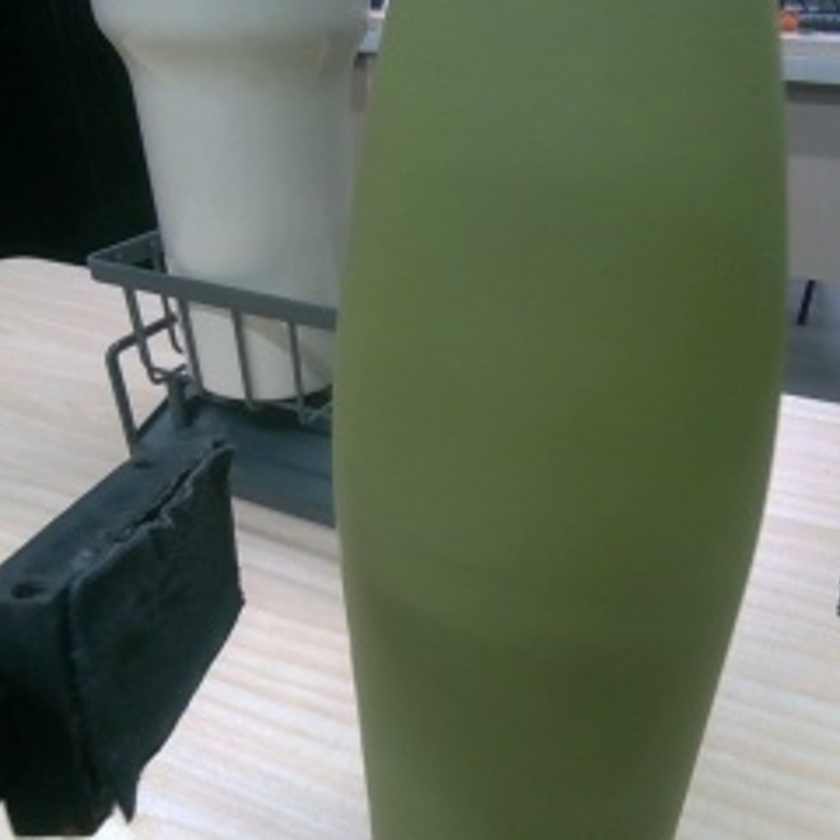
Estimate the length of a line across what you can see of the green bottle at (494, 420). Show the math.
True size: about 5.8 cm
Edges: (337, 420), (771, 420)
Apparent size = 771 - 337 = 434 px
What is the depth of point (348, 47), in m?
0.277
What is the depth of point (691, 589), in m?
0.103
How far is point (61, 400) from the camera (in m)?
0.422
